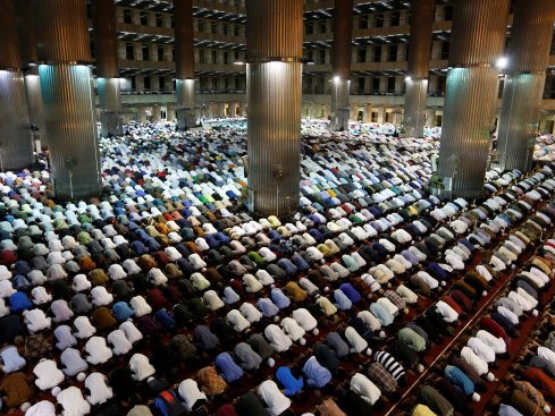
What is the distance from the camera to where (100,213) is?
48.1 feet

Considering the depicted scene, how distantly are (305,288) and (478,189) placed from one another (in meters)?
11.1

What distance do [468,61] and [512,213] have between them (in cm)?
594

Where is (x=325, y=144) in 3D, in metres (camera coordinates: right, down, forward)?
(3.18, -4.27, 28.24)

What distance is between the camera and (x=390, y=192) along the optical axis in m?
17.1

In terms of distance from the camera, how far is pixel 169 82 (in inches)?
1795

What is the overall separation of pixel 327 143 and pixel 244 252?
59.4 feet

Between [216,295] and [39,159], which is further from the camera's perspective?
[39,159]

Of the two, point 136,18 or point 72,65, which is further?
point 136,18

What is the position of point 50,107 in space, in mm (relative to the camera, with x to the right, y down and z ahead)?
(-8525, -3798, 15679)

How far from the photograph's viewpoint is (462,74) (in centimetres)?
1618

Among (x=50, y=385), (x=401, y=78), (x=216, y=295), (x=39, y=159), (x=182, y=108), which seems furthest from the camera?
(x=401, y=78)

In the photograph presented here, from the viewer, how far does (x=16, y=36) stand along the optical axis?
20.7 m

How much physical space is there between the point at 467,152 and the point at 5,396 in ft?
54.0

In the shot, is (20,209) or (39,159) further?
(39,159)

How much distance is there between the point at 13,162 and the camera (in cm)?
2163

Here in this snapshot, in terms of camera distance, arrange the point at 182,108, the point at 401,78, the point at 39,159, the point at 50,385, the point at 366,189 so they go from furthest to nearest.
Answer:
the point at 401,78 → the point at 182,108 → the point at 39,159 → the point at 366,189 → the point at 50,385

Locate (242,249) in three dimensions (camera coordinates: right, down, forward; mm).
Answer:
(-1003, 1186, 12065)

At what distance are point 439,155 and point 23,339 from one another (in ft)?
51.9

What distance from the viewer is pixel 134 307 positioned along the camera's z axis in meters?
8.90

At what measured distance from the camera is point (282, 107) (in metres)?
14.3

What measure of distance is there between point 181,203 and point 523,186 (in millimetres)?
14585

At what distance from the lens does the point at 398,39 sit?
41.6 metres
